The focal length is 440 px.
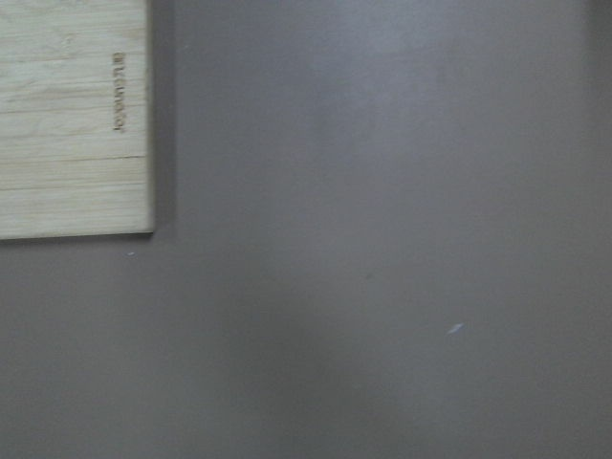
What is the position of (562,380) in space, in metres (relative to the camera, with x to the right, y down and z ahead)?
(0.216, 0.129, 0.373)

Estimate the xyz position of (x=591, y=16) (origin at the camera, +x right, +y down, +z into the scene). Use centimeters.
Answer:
(24.8, -18.5, 38.3)

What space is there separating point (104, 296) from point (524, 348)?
36.8 cm

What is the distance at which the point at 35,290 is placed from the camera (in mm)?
397

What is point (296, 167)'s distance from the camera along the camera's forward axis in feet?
1.281

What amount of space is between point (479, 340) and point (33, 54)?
18.19 inches

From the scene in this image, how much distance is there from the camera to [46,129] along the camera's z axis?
1.262 feet

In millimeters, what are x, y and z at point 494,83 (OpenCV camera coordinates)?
(164, -126, 385)

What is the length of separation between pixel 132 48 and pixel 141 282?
0.678 feet

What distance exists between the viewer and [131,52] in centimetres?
38.7

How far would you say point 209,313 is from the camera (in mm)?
389

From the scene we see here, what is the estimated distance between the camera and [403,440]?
37.7 cm

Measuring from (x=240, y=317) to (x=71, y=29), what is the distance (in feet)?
0.973

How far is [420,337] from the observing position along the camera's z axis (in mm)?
380

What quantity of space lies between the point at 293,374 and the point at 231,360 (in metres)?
0.055

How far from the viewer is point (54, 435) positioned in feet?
1.283

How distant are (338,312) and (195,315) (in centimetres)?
12.5

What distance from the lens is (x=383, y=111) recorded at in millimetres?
389
